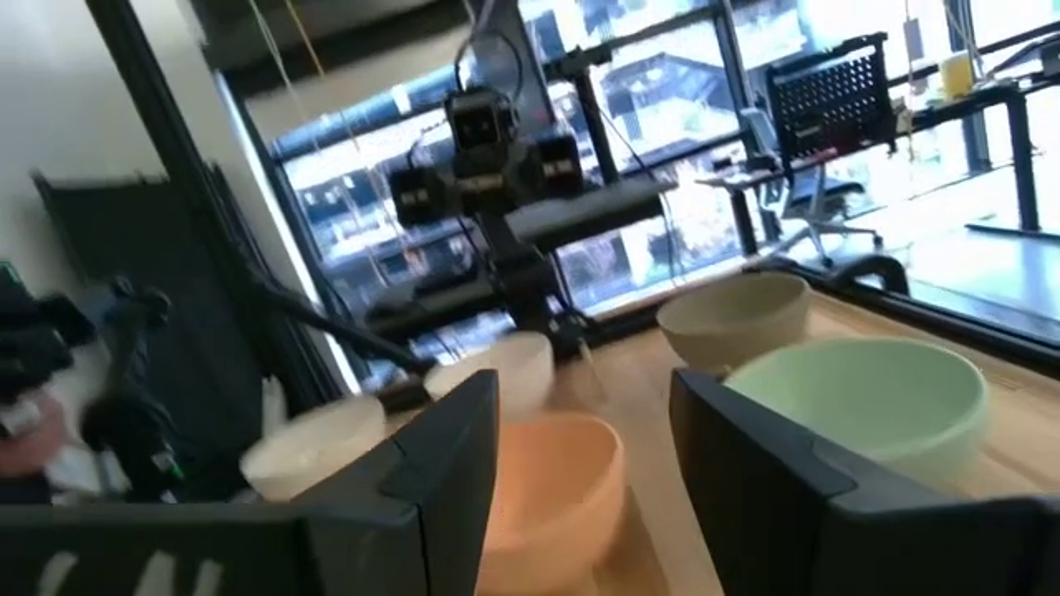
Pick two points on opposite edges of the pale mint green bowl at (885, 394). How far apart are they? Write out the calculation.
Real span: about 14.4 cm
Opposite edges: (785, 348), (982, 437)
Span in the image = sqrt((982 - 785)^2 + (437 - 348)^2) = 216 px
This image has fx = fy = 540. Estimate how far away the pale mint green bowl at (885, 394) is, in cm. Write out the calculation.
Depth = focal length * real span / span in the image = 540 * 14.4 / 216 = 36.0 cm
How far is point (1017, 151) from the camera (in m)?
2.709
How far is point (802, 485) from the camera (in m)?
0.062
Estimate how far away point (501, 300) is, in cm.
75.1
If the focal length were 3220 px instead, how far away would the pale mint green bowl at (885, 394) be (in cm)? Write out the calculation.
Depth = focal length * real span / span in the image = 3220 * 14.4 / 216 = 214.7 cm
